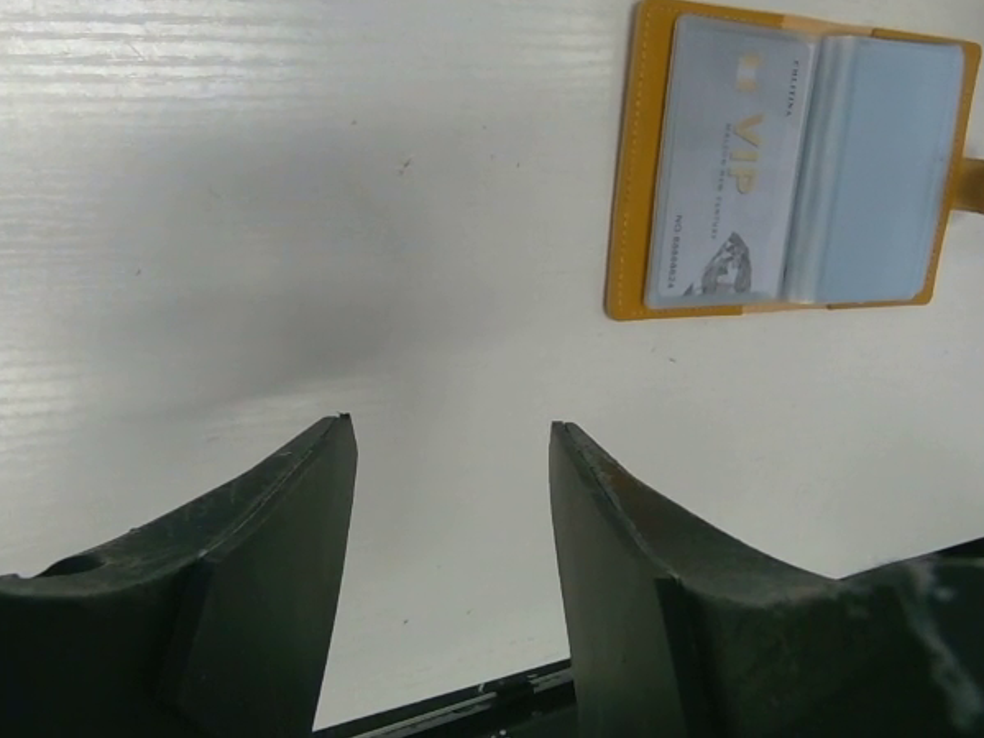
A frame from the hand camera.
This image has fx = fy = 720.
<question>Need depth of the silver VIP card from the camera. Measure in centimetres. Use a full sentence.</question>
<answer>The silver VIP card appears at a camera distance of 23.3 cm.</answer>
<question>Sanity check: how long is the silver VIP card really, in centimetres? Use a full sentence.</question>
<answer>Physically, the silver VIP card is about 9.2 cm in length.</answer>
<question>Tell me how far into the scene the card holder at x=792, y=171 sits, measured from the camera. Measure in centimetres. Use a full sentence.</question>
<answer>The depth of the card holder at x=792, y=171 is 25.2 cm.</answer>
